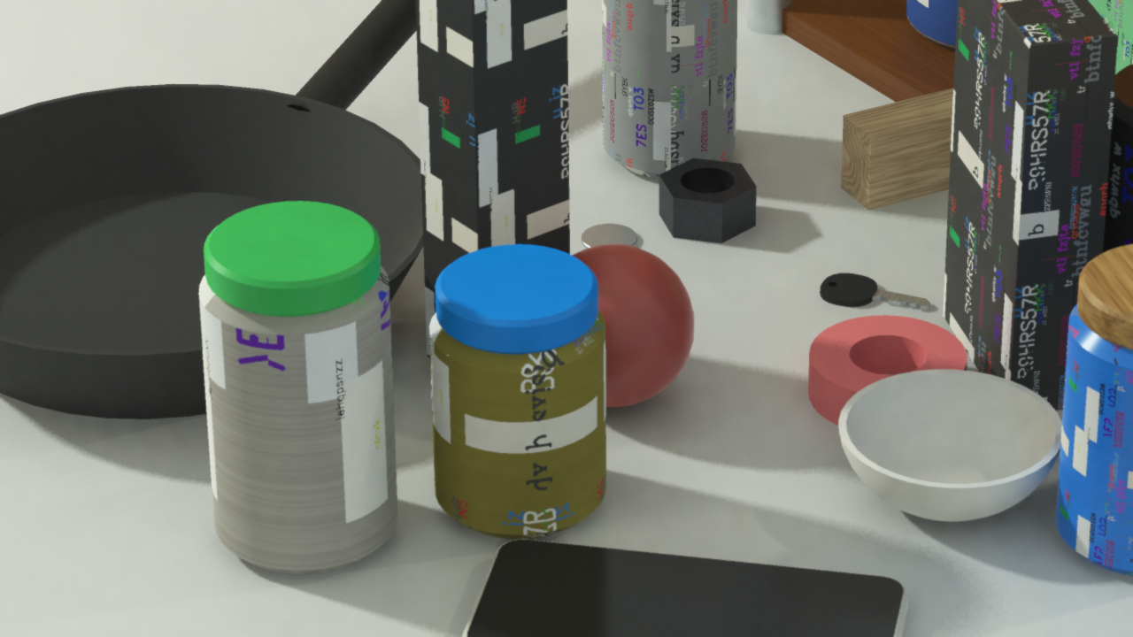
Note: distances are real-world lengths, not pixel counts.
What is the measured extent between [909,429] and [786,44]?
1.227ft

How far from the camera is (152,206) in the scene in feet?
5.612

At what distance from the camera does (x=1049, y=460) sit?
4.826 ft

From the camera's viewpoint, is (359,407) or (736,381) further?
(736,381)

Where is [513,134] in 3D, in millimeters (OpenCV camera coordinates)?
(-21, -74, 1527)

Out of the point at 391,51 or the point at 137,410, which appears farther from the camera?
the point at 391,51

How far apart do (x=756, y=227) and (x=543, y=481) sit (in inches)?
10.68

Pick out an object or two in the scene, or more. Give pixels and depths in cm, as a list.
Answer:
- key (863, 292): 164.0 cm
- jar (518, 391): 144.1 cm

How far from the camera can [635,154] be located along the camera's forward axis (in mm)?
1729

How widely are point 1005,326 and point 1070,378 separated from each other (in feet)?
0.367

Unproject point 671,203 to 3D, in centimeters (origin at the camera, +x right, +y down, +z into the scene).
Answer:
(4.6, -5.1, 168.4)

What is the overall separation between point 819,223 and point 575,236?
0.358 ft

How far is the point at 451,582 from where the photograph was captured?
4.781ft

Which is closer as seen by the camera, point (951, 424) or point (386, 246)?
point (951, 424)

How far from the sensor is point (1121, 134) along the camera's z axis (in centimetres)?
153.1

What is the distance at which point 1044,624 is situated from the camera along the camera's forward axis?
1.430 meters

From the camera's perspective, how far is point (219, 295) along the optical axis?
4.631ft

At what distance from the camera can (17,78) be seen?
72.12 inches
